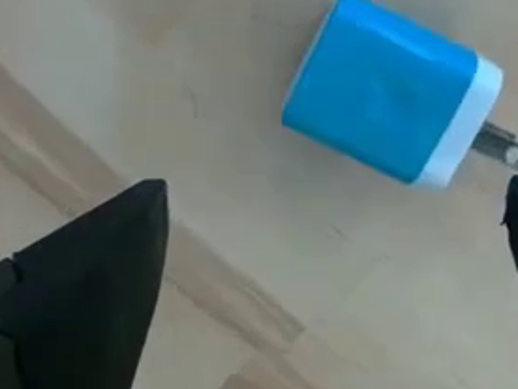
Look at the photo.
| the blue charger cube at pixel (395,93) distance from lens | 13 centimetres. |
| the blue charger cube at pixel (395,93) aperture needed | 4 centimetres. |
